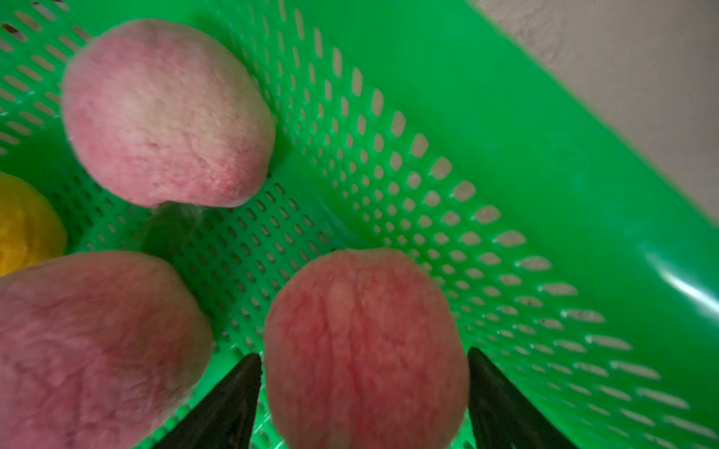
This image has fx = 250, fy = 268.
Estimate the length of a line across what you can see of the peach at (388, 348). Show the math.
Physical size ≈ 6.0 cm
Edge pixels: (264, 348), (463, 348)
Size in pixels = 463 − 264 = 199 px
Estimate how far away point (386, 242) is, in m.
0.11
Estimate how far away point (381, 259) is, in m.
0.08
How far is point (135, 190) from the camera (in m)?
0.09
